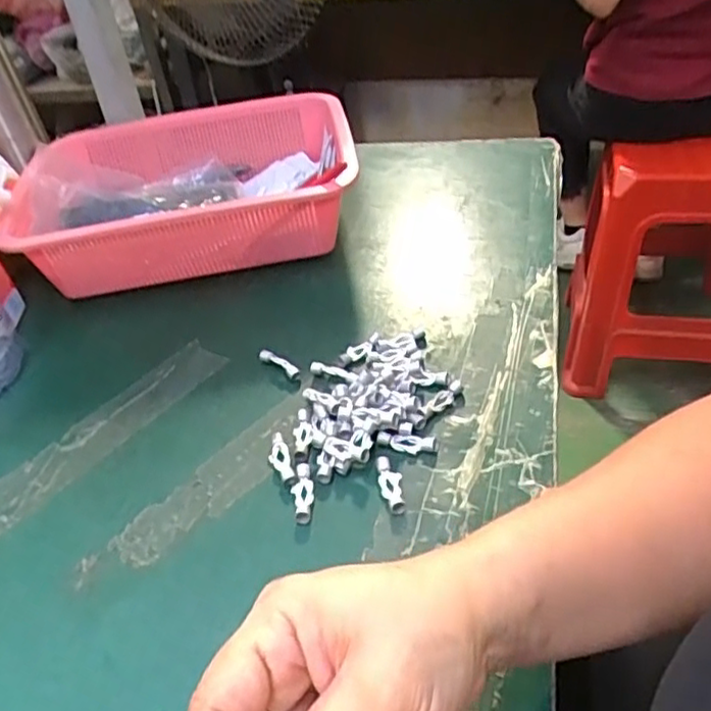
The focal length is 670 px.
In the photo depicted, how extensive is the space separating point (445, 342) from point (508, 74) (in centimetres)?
181.5

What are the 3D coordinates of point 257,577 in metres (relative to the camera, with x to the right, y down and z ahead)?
(-0.053, 0.120, 0.367)

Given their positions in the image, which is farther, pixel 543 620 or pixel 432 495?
pixel 432 495

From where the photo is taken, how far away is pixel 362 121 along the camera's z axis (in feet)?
6.868

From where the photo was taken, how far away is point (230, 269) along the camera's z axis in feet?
1.869

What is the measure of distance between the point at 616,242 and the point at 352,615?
3.926 feet

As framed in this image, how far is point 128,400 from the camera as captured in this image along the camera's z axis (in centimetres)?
48.3

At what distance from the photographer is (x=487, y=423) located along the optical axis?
1.402ft

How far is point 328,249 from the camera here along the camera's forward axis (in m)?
0.577

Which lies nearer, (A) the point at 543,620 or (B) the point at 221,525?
(A) the point at 543,620

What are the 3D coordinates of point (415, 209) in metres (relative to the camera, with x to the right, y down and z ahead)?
(0.056, -0.137, 0.626)

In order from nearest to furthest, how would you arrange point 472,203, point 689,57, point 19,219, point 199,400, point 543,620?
point 543,620, point 199,400, point 19,219, point 472,203, point 689,57

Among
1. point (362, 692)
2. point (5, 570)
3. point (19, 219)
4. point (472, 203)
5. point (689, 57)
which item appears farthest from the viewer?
point (689, 57)

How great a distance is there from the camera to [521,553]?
0.836 feet

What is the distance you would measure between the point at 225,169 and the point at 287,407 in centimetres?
31.7

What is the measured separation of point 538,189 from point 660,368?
3.321 ft

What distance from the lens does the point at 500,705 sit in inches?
11.95

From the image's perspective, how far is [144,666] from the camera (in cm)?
33.7

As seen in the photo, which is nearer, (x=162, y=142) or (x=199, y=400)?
(x=199, y=400)

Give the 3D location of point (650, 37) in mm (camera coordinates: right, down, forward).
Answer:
(495, -534, 1117)

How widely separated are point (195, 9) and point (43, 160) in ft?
1.626

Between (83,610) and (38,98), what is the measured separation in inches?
73.06

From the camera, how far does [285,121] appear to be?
2.174 ft
